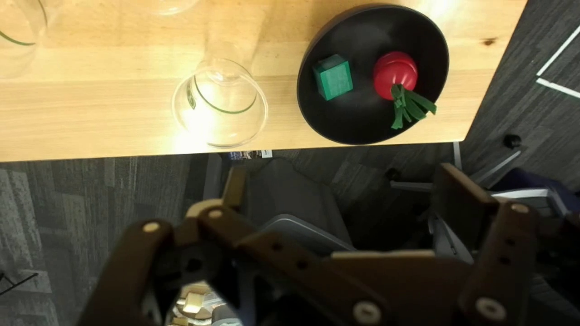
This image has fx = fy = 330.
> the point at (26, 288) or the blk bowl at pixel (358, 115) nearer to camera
The blk bowl at pixel (358, 115).
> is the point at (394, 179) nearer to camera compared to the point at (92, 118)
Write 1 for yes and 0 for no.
0
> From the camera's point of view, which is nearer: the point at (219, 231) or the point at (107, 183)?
The point at (219, 231).
